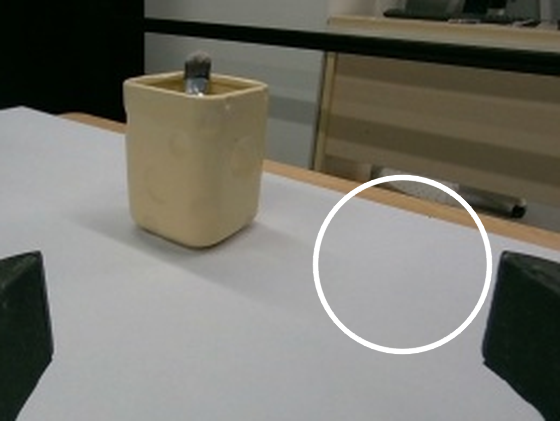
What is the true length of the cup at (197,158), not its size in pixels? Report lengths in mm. ~146 millimeters.
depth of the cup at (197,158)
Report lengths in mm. ~297 millimeters.
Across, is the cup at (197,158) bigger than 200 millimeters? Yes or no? No.
